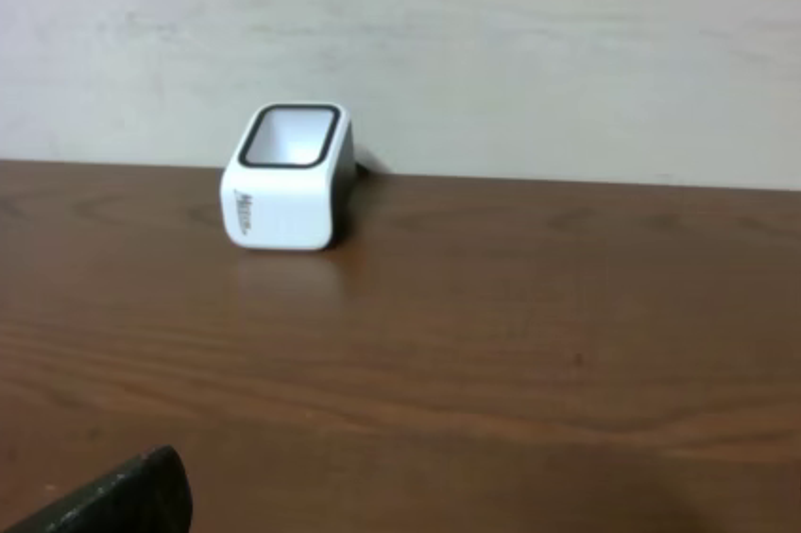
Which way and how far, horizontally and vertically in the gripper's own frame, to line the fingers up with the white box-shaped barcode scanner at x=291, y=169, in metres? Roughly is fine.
You'd move 0.15 metres left and 0.05 metres down.
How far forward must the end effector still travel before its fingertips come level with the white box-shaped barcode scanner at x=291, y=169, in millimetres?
Still 379 millimetres.
